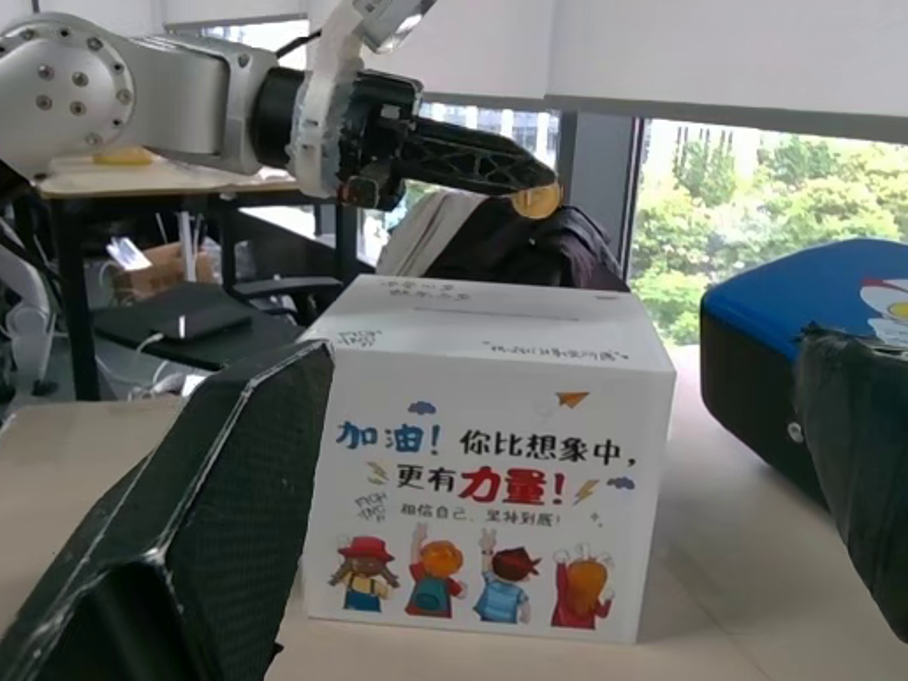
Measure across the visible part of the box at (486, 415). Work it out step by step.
Actual size ≈ 17.2 cm
Edge pixels: (472, 629), (496, 285)
Size in the image = √((496 − 472)² + (629 − 285)²) = 345 px
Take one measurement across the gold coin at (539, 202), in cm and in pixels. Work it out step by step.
Actual size ≈ 2.7 cm
Edge pixels: (514, 208), (561, 198)
Size in the image = √((561 − 514)² + (208 − 198)²) = 48 px
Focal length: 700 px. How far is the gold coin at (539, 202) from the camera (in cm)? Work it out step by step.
Distance = focal length × actual size ÷ size in the image = 700 × 2.7 ÷ 48 = 39.4 cm
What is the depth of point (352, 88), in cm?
32.8
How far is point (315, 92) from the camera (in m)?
0.319
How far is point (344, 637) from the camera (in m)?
0.312
